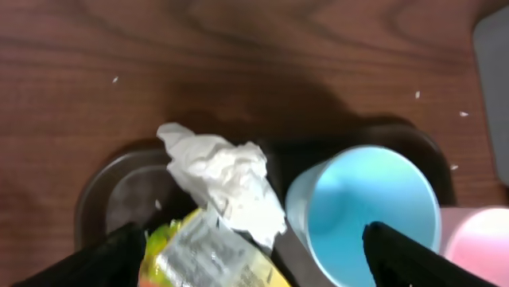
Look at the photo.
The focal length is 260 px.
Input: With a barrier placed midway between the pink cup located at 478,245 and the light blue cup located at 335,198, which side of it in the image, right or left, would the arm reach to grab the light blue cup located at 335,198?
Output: Left.
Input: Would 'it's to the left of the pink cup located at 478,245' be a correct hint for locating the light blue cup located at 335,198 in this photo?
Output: Yes.
